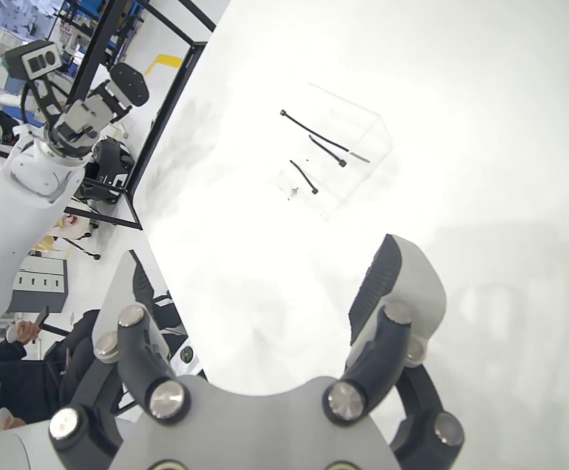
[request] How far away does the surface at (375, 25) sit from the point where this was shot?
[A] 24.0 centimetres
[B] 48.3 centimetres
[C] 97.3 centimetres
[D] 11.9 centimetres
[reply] A
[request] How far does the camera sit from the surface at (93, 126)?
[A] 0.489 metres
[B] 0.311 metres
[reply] B
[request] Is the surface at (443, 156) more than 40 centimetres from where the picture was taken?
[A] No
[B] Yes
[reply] A
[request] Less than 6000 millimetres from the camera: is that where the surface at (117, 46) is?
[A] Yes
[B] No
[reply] A
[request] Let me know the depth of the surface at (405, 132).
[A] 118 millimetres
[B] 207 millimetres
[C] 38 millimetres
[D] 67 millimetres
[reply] B
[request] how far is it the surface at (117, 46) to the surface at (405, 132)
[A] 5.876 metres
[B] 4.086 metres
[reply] B
